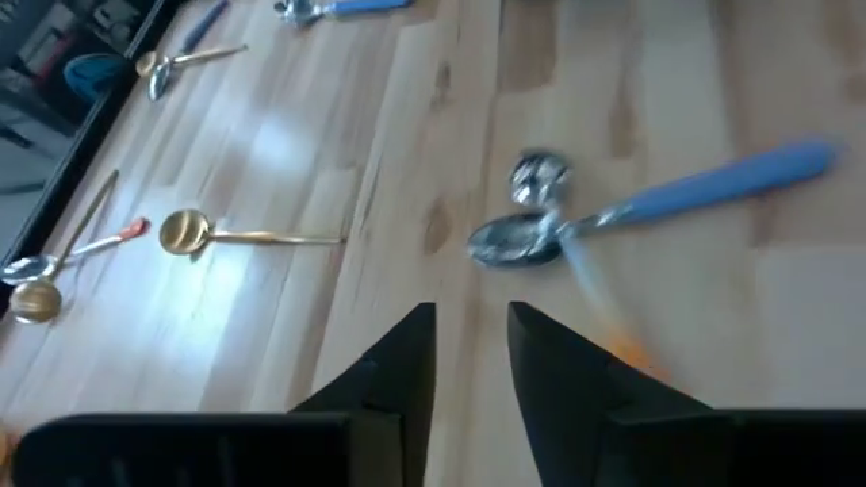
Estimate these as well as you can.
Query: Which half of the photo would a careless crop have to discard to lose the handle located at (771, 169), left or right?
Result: Right
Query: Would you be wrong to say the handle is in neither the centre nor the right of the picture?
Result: Yes
